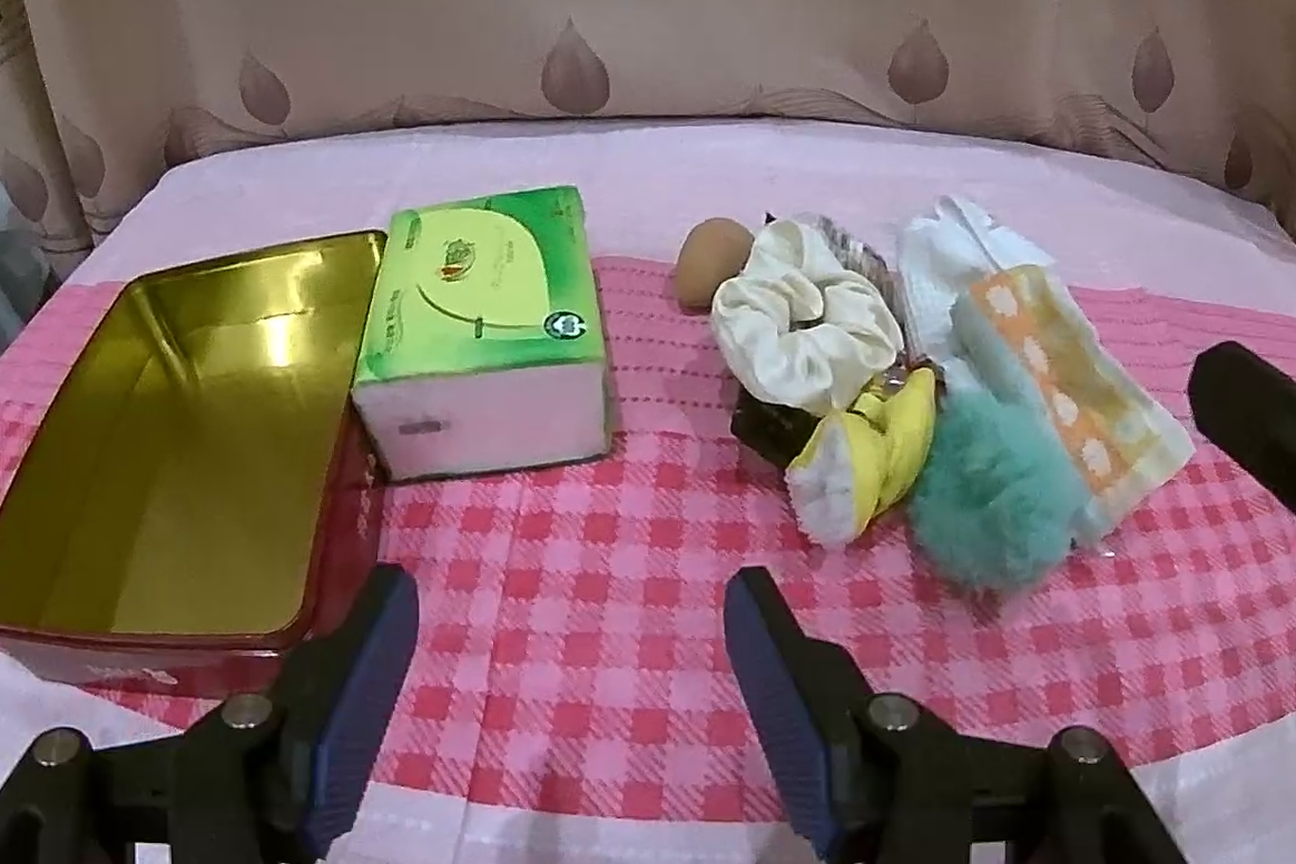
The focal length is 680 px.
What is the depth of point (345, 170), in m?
0.522
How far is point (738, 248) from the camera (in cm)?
34.0
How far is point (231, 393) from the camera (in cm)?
34.4
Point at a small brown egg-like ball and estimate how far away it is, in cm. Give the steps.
Position in the image: (719, 245)
Opposite edges: (675, 298), (738, 224)
Span in pixels = √((738 - 675)² + (298 - 224)²) = 97 px
Real span ≈ 5.2 cm
Depth = focal length · real span / span in pixels = 680 · 5.2 / 97 = 36.5 cm
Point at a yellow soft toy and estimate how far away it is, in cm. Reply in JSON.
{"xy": [861, 457], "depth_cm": 21.6}
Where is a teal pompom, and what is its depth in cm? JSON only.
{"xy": [998, 501], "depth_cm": 19.1}
